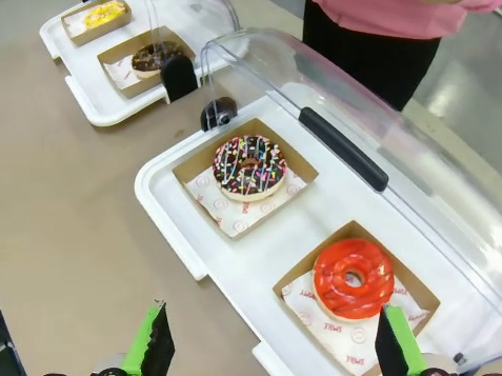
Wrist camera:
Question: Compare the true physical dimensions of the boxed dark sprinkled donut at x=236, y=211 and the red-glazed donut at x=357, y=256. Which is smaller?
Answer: The red-glazed donut.

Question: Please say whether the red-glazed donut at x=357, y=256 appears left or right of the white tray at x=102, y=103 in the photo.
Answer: Right.

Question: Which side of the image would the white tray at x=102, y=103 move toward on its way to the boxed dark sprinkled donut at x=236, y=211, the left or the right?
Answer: Right.

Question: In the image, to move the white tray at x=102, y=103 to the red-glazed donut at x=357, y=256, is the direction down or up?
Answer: Down.

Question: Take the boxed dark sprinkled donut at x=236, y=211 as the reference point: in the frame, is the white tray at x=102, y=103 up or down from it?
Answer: Up.

